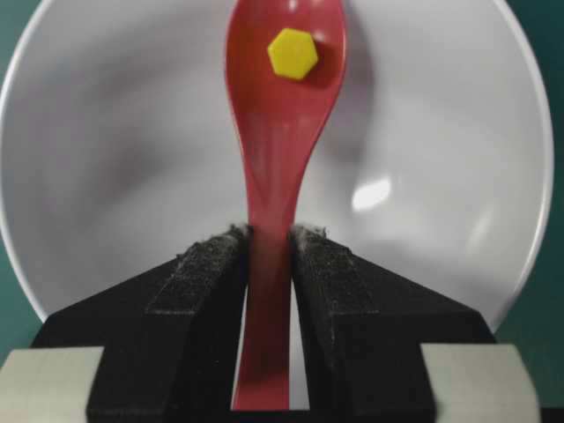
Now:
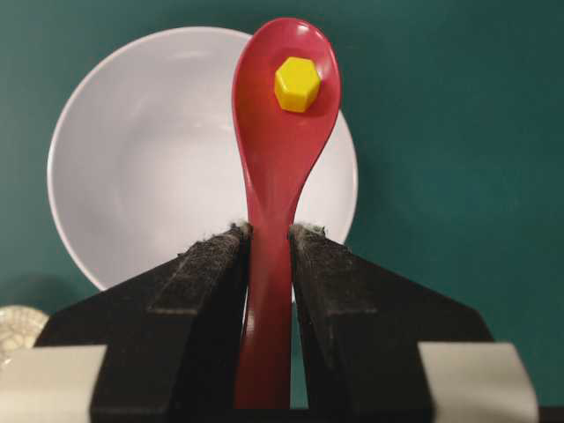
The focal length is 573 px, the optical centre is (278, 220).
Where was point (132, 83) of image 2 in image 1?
[120, 28]
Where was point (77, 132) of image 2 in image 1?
[43, 138]
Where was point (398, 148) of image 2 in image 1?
out of view
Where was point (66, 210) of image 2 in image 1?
[54, 268]
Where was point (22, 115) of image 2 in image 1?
out of view
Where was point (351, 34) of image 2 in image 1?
out of view
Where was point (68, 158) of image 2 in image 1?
[38, 184]
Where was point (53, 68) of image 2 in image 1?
[24, 14]
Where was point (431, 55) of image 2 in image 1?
out of view
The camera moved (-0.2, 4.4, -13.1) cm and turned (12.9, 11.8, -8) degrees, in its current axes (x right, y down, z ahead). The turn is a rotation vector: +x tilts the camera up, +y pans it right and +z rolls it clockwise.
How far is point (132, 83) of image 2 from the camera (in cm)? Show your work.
Match in image 1: (120, 28)
Lens distortion: small
Without the rotation = (120, 28) rotated by (-12.9, -11.8, 8) degrees = (17, 126)
Shift in x = 17 - 132 = -115 px
Pixels from centre = 17 - 278 = -261 px
Depth = (focal length × move right - pixels from centre × move ahead) / shift = (573 × (-0.2) - (-261) × (-13.1)) / (-115) = (-114.6 - 3419.1) / (-115) = -3533.7 / (-115) = 30.7 cm
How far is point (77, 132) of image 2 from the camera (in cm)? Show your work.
Match in image 1: (43, 138)
Lens distortion: small
Without the rotation = (43, 138) rotated by (-12.9, -11.8, 8) degrees = (-99, 222)
Shift in x = -99 - 77 = -176 px
Pixels from centre = -99 - 278 = -377 px
Depth = (focal length × move right - pixels from centre × move ahead) / shift = (573 × (-0.2) - (-377) × (-13.1)) / (-176) = (-114.6 - 4938.7) / (-176) = -5053.3 / (-176) = 28.7 cm
